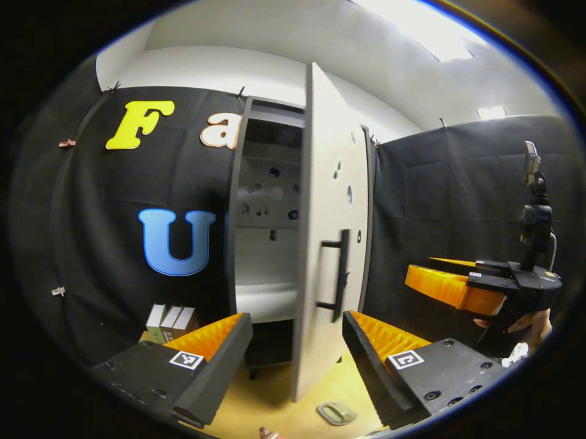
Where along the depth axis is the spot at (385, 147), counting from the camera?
1335 millimeters
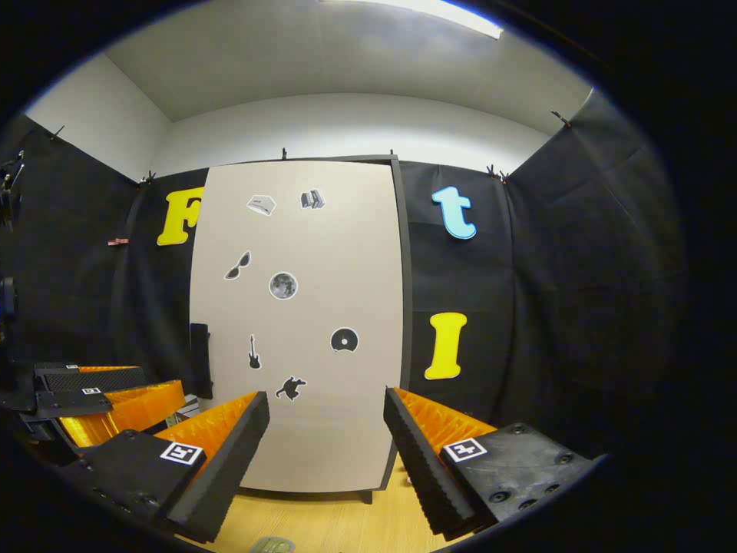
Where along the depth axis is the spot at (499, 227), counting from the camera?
1050 millimeters
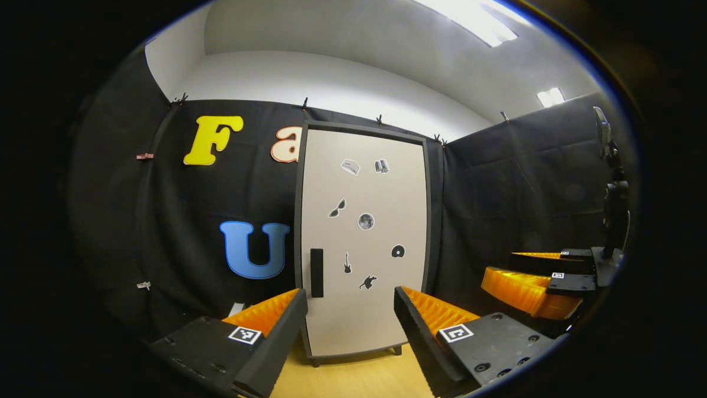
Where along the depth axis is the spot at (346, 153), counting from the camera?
506 millimeters
